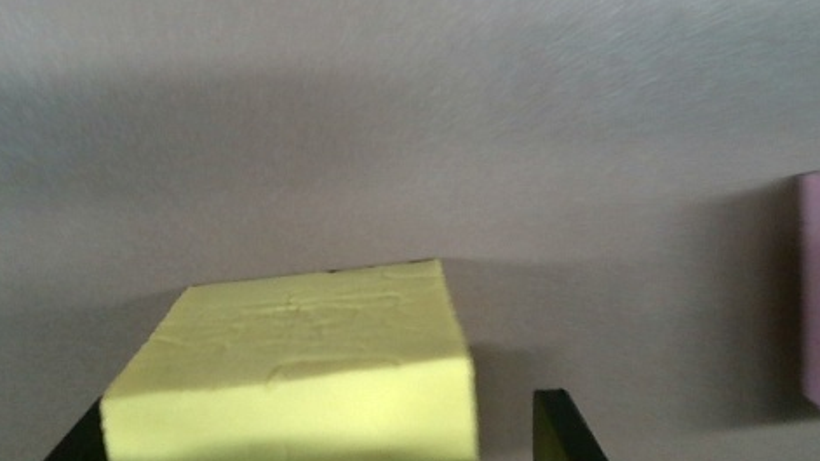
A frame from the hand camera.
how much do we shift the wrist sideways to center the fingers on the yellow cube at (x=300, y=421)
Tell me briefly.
Estimate: 0.003 meters to the left.
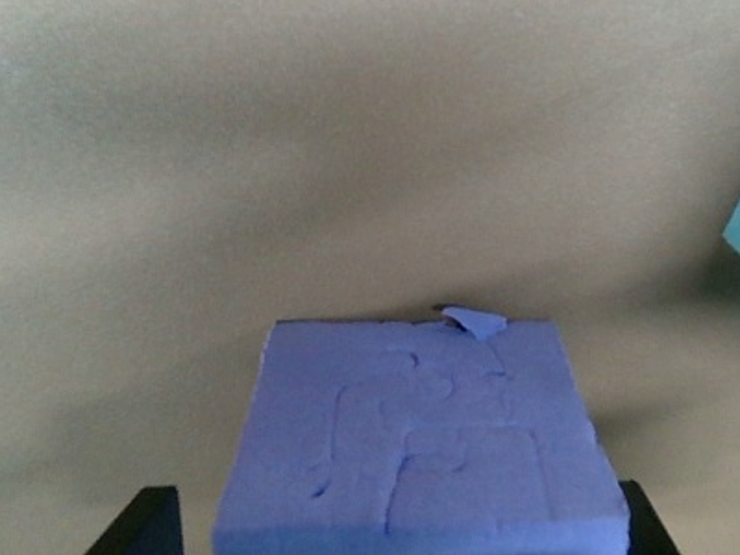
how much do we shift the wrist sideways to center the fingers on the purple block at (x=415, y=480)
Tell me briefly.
Estimate: 0.006 meters to the right.
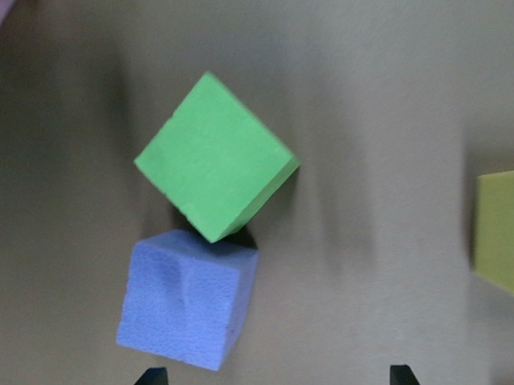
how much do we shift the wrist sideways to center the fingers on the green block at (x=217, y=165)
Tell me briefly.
Estimate: 0.032 meters to the left.
